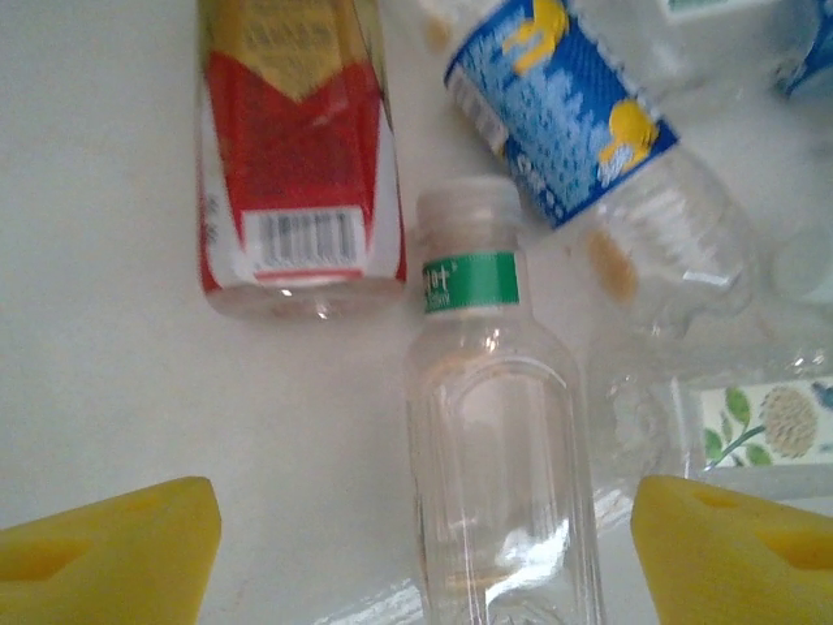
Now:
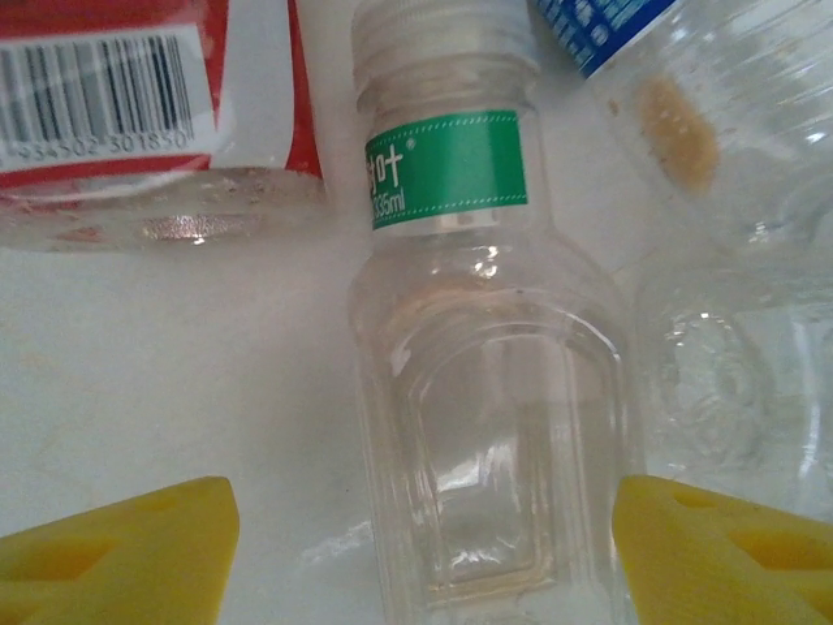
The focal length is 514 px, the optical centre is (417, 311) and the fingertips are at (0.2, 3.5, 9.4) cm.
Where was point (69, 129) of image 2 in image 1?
[296, 254]
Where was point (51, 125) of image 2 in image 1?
[287, 251]
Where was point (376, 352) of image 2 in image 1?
[425, 388]
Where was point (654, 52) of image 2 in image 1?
[590, 221]
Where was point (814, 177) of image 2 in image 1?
[685, 296]
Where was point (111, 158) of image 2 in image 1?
[313, 268]
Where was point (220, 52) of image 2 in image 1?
[371, 219]
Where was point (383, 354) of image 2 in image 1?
[429, 389]
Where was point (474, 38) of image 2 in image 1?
[488, 211]
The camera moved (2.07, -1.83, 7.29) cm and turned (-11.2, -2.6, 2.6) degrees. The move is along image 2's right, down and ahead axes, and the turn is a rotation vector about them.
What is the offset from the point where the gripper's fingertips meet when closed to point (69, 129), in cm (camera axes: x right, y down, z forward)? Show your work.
Same point in image 1: (296, 254)
Lens distortion: small
Without the rotation = (296, 254) rotated by (11.2, 2.6, -2.6) degrees = (311, 155)
Disparity in x = 311 - 69 = 242 px
Pixels from centre = 311 - 417 = -106 px
Depth = (focal length × move right - pixels from centre × move ahead) / disparity = (514 × 2.07 - (-106) × 7.29) / 242 = (1063.98 - (-772.74)) / 242 = 1836.72 / 242 = 7.6 cm
Right of the camera = (x - centre x) × depth / focal length = (69 - 417) × 7.6 / 514 = -5.1 cm
Down from the camera = (y - centre y) × depth / focal length = (129 - 311) × 7.6 / 514 = -2.7 cm
From the fingertips = (right, down, depth) - fingertips = (-5.1, -2.7, 7.6) - (0.2, 3.5, 9.4) = (-5.3, -6.2, -1.8) cm
Between the fingers? no
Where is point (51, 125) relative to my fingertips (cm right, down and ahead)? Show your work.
Same point in image 1: (287, 251)
Lens distortion: small
Without the rotation = (287, 251) rotated by (11.2, 2.6, -2.6) degrees = (302, 152)
Disparity in x = 302 - 51 = 251 px
Pixels from centre = 302 - 417 = -115 px
Depth = (focal length × move right - pixels from centre × move ahead) / disparity = (514 × 2.07 - (-115) × 7.29) / 251 = (1063.98 - (-838.35)) / 251 = 1902.33 / 251 = 7.6 cm
Right of the camera = (x - centre x) × depth / focal length = (51 - 417) × 7.6 / 514 = -5.4 cm
Down from the camera = (y - centre y) × depth / focal length = (125 - 311) × 7.6 / 514 = -2.8 cm
From the fingertips = (right, down, depth) - fingertips = (-5.4, -2.8, 7.6) - (0.2, 3.5, 9.4) = (-5.6, -6.3, -1.8) cm
Between the fingers? no
